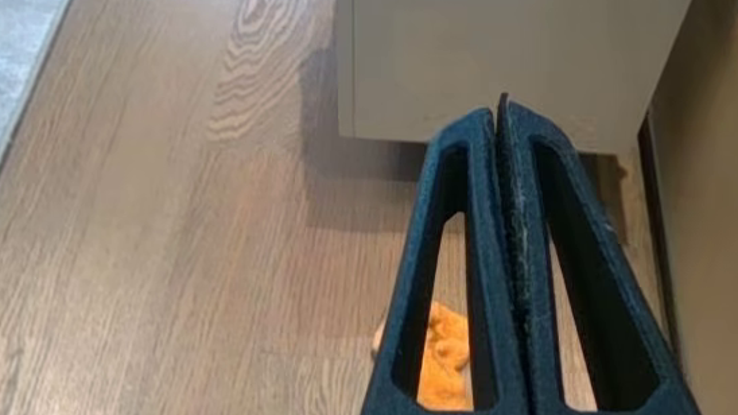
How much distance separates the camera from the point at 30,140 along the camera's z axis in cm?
124.8

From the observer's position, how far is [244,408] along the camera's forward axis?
3.374 ft

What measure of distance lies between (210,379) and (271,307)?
0.115m

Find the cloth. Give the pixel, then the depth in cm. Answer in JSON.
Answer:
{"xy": [443, 357], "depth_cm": 106.6}

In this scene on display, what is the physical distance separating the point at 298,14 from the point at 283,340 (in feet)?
1.895

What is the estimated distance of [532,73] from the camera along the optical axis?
3.298ft

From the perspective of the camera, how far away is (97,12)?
4.573 ft

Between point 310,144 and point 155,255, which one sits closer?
point 155,255

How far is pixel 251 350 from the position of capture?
3.505 ft

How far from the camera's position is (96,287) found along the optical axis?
3.670 feet

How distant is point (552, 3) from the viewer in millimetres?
913

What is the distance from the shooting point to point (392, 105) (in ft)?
3.501

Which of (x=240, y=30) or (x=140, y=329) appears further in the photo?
(x=240, y=30)

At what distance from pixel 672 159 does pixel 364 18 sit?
447mm

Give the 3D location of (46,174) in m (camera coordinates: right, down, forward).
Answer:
(-0.445, -0.048, 1.216)

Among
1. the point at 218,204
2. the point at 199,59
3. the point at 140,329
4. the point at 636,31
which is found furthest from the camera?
the point at 199,59

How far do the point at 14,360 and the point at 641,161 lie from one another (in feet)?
2.878

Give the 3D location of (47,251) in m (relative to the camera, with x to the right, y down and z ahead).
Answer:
(-0.416, 0.054, 1.146)
